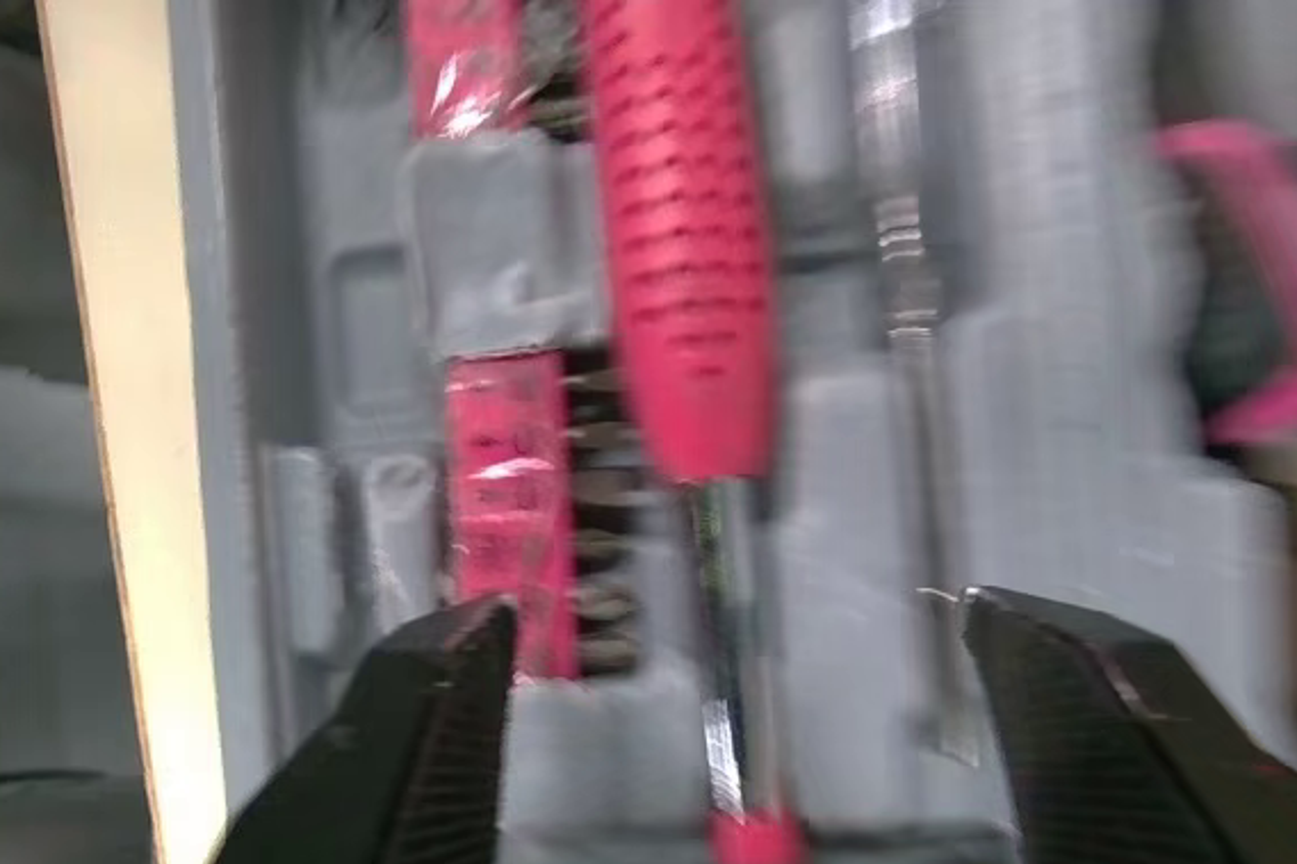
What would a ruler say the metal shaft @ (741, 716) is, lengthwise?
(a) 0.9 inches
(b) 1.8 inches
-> b
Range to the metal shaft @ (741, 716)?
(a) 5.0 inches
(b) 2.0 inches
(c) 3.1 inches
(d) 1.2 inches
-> a
